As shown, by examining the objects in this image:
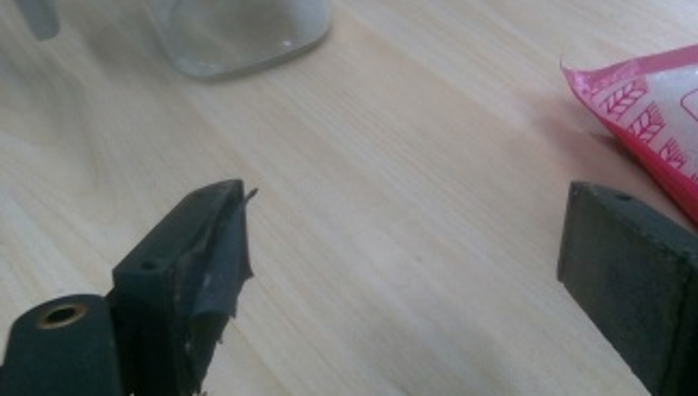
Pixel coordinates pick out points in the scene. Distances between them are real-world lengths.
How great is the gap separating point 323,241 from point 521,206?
66mm

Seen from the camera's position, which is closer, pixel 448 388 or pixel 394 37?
pixel 448 388

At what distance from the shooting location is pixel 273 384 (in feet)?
0.421

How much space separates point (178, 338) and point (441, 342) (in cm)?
8.6

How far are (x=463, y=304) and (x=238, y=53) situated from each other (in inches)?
5.30

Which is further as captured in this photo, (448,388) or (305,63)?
(305,63)

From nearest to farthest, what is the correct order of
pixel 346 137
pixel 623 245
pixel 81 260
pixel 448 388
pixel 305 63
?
pixel 623 245, pixel 448 388, pixel 81 260, pixel 346 137, pixel 305 63

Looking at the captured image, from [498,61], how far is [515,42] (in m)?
0.015

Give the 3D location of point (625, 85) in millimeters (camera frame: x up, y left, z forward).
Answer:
(37, -92, 151)

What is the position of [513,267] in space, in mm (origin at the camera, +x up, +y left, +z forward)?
(-21, -50, 144)

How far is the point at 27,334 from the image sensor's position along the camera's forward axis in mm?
59

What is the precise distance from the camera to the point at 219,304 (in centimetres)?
8.0

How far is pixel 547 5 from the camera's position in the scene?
0.685 feet

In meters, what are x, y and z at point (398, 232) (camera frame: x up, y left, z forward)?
(-0.011, -0.016, 0.151)

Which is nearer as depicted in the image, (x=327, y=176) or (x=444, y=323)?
(x=444, y=323)

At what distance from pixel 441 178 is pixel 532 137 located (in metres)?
0.040

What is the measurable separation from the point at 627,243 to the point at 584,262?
0.015 m

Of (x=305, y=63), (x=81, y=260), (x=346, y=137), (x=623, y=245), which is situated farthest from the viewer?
(x=305, y=63)

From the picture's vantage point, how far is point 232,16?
20.7cm

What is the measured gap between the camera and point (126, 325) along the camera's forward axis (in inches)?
2.55

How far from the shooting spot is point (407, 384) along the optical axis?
5.01 inches

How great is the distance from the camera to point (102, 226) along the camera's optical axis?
0.154m

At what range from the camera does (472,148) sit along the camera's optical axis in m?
0.168
